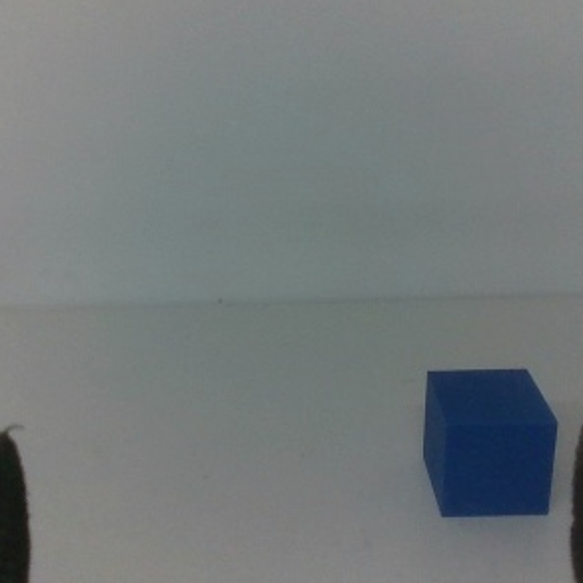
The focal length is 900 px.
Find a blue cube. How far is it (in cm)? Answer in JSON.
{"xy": [490, 416], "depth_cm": 41.6}
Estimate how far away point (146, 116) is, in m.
0.608
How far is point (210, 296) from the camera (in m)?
0.658
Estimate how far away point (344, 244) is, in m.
0.643
